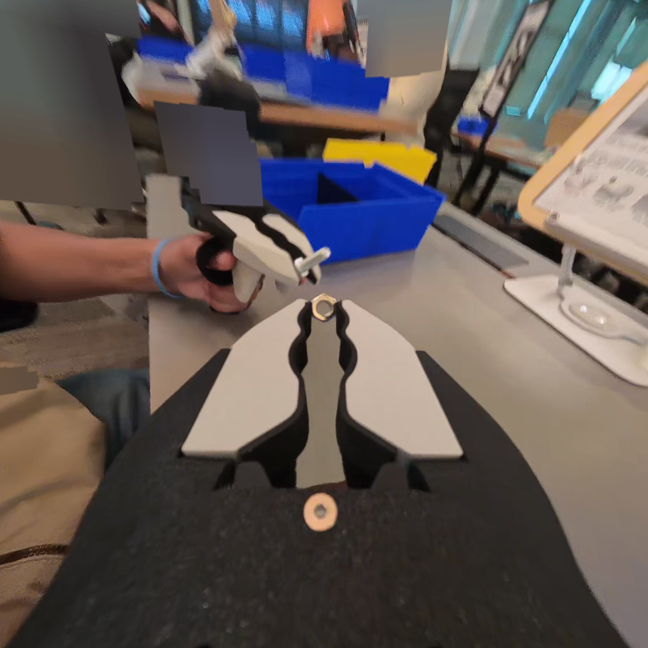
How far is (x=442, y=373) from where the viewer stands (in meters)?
0.09

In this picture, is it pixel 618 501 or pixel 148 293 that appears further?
pixel 148 293

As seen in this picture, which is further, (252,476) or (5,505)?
(5,505)

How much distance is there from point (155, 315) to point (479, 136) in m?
2.90

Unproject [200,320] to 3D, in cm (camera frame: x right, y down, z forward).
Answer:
(-14.4, -0.4, 31.9)

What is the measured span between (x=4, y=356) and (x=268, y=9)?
12.554 ft

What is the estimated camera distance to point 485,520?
0.05 m

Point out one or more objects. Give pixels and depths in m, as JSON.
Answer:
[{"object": "bolt", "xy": [312, 261], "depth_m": 0.195}]

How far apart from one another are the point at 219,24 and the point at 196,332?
1148mm

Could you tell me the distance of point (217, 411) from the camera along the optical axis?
7.2 centimetres

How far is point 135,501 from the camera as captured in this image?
54mm

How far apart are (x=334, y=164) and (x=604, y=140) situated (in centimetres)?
40.4

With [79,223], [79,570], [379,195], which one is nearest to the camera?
[79,570]

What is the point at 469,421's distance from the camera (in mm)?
71

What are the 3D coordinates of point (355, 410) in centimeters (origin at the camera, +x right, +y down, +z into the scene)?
(0.9, 2.3, 7.3)

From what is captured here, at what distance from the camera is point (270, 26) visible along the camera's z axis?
2.87 m

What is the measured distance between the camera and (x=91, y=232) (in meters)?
1.68

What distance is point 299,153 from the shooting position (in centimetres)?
82.3
